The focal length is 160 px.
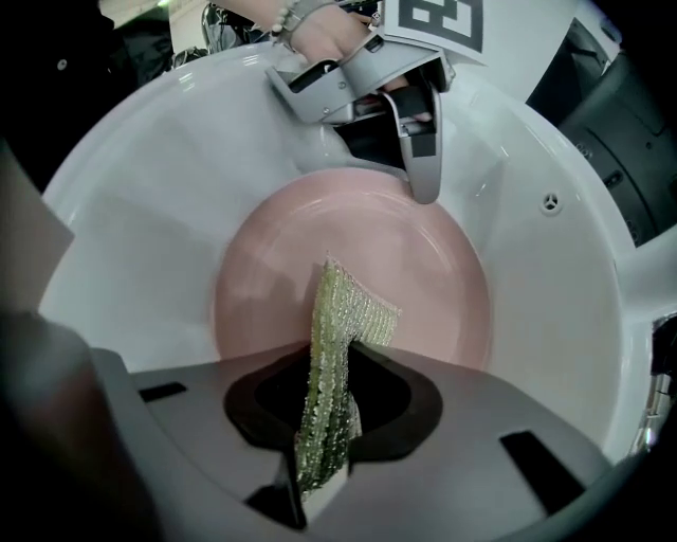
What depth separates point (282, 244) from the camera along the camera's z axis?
0.442 feet

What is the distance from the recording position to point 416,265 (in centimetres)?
15.8

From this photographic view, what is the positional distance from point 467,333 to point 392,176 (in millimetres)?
189

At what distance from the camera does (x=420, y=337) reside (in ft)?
0.483

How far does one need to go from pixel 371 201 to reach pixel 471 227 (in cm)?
14.9

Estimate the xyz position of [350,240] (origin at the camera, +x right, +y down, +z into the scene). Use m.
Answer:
(0.011, -0.022, 0.149)

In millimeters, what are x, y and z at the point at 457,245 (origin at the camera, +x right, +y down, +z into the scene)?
(133, -21, 155)

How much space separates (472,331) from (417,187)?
166 mm

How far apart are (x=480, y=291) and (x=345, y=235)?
0.537 feet

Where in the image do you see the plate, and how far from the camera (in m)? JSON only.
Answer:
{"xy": [434, 286], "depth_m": 0.156}

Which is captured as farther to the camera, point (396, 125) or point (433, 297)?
point (433, 297)

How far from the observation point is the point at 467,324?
145mm

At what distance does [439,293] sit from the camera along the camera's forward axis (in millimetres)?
155

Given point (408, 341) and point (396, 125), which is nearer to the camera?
point (396, 125)

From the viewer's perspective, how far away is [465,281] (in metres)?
0.152

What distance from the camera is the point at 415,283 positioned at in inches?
6.14

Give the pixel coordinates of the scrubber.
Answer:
(341, 319)

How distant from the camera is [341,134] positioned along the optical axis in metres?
0.132

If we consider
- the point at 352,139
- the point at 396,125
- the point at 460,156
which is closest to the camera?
the point at 396,125
